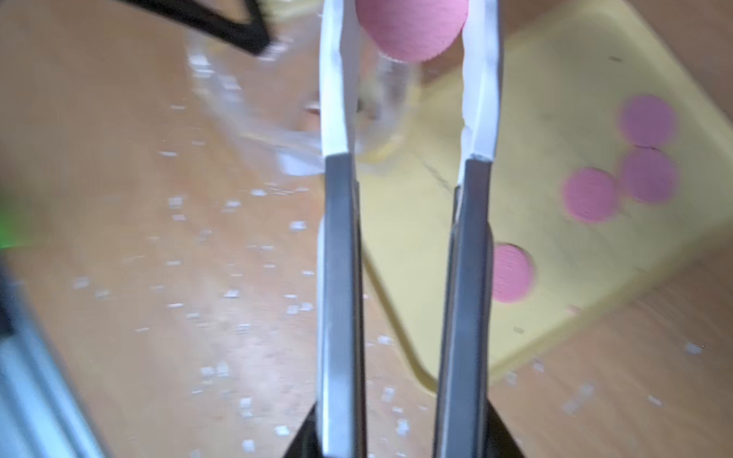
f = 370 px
**Question:** If you measured straight from the spot at x=119, y=312 to the spot at x=479, y=14 with a ruler, what would you get?
**Answer:** ~387 millimeters

**Question:** Between the spot at x=705, y=197 and the spot at x=119, y=312, which is nearer the lens?
**Answer:** The spot at x=705, y=197

**Question:** Along the viewing direction, how far away is the spot at x=580, y=307?
**Answer:** ~273 millimeters

